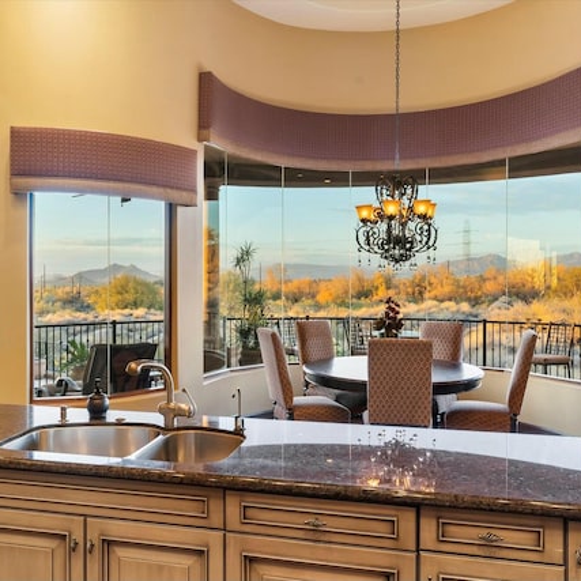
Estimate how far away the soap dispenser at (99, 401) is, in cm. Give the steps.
Edges: (97, 377), (97, 420)
Actual size ≈ 18.5 cm
Apparent size = 420 - 377 = 43 px
Focal length ≈ 560 px
Depth = focal length · actual size / apparent size = 560 · 18.5 / 43 = 240.9 cm
